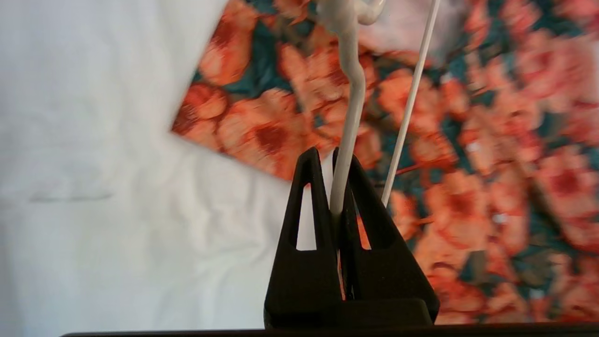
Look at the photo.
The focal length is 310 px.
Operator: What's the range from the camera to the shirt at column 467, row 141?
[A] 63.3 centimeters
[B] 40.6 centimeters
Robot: [B]
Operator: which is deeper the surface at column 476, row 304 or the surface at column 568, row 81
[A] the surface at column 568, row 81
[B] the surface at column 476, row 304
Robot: [A]
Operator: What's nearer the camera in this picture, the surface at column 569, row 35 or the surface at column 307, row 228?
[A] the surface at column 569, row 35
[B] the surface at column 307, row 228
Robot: [B]
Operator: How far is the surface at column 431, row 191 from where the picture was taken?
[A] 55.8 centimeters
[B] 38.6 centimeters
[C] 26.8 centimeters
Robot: [B]
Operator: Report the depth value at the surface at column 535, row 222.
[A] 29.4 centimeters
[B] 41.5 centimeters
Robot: [B]
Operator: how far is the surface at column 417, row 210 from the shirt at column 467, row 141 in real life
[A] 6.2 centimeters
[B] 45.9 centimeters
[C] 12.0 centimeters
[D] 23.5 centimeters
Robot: [C]
